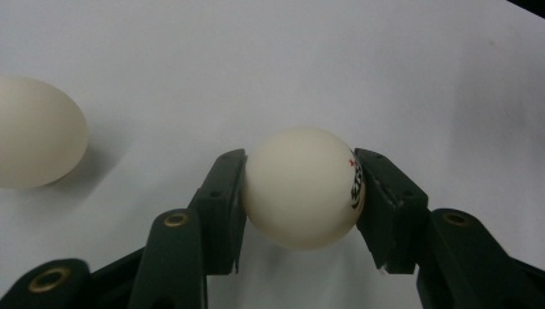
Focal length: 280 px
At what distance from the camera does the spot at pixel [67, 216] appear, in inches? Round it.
Approximately 4 in.
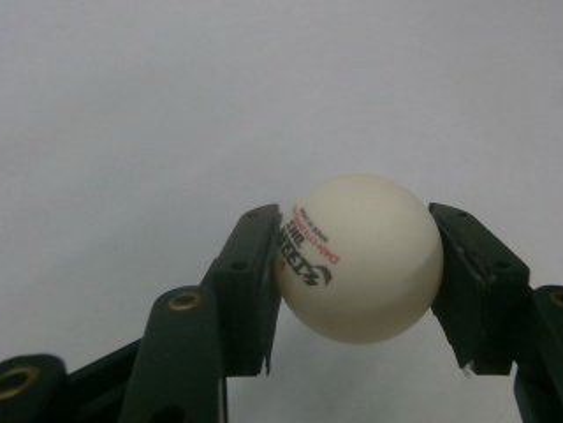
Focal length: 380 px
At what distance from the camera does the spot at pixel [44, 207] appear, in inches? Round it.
Approximately 6 in.
